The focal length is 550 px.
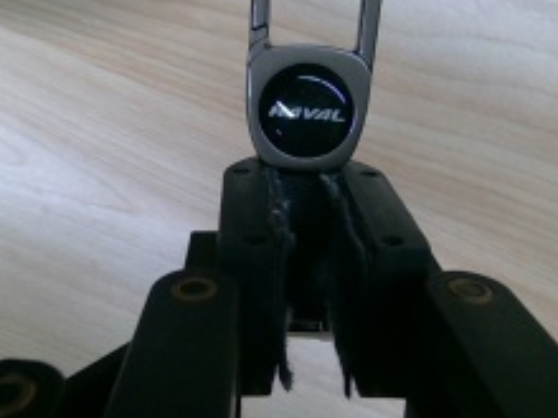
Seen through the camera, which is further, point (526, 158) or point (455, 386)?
point (526, 158)

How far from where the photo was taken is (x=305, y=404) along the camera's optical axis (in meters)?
0.24

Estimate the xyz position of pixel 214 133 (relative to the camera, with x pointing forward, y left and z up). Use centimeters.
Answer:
(22.0, 2.6, 3.1)

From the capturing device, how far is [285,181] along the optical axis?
0.09 meters

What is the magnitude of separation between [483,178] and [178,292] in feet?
0.60

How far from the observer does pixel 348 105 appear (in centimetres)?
8.2

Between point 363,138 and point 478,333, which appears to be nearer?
point 478,333

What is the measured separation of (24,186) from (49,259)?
0.03m

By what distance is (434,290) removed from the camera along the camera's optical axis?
74 mm

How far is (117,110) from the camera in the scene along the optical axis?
0.22 m

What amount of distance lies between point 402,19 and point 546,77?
62mm

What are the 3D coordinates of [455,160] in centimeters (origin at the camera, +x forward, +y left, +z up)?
(22.4, -7.0, 2.0)

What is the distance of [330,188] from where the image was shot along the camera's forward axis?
0.291 ft

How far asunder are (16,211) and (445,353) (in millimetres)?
206

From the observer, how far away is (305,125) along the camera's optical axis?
0.08 metres

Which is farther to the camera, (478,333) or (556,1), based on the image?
(556,1)

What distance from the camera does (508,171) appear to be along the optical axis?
22.5 cm

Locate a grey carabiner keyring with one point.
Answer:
(310, 97)
